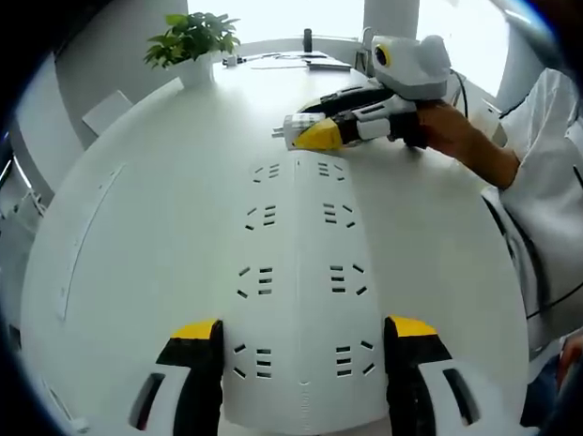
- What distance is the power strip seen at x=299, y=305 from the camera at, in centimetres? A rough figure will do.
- roughly 10 cm
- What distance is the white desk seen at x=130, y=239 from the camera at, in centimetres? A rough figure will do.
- roughly 17 cm
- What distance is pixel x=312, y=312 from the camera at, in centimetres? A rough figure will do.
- roughly 9 cm
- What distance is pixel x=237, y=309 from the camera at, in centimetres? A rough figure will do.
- roughly 10 cm
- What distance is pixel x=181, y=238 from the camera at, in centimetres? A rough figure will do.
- roughly 16 cm
